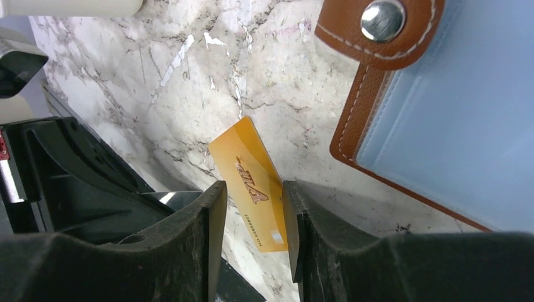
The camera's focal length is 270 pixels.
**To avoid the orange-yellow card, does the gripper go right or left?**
Right

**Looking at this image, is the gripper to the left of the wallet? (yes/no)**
Yes

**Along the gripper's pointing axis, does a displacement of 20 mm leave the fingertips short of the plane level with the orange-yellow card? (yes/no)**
Yes

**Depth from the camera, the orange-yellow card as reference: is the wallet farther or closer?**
Closer

